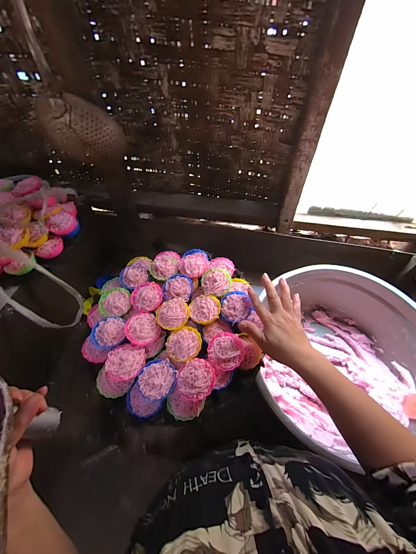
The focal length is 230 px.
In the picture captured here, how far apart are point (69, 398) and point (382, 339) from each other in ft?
2.685

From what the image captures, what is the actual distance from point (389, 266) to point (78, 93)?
86.9 centimetres

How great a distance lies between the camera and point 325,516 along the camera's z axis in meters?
0.225

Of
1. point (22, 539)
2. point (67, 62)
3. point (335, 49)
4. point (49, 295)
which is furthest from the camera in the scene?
point (49, 295)

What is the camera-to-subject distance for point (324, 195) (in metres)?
1.002

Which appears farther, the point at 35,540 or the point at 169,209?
the point at 169,209

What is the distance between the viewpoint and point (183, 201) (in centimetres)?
81.3

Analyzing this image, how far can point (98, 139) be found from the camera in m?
0.508

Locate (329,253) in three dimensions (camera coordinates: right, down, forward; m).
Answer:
(0.356, -0.068, 0.683)

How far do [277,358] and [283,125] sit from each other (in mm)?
563

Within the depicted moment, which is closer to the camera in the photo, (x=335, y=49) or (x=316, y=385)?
(x=316, y=385)

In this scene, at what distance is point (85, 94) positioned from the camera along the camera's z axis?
0.502m

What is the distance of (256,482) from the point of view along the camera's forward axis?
0.276 metres

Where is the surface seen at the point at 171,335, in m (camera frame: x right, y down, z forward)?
(-0.064, 0.103, 0.412)

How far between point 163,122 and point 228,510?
0.806 meters

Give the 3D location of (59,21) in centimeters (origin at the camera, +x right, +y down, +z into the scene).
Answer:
(-26.7, -46.0, 42.0)

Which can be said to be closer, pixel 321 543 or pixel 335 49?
pixel 321 543

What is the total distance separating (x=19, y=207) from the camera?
517 millimetres

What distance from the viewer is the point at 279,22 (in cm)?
45.1

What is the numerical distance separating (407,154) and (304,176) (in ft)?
1.453

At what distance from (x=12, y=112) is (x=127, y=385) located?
2.762 ft

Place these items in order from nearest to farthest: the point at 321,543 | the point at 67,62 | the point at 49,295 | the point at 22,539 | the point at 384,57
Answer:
the point at 321,543 → the point at 22,539 → the point at 67,62 → the point at 49,295 → the point at 384,57

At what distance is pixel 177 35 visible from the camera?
50.2cm
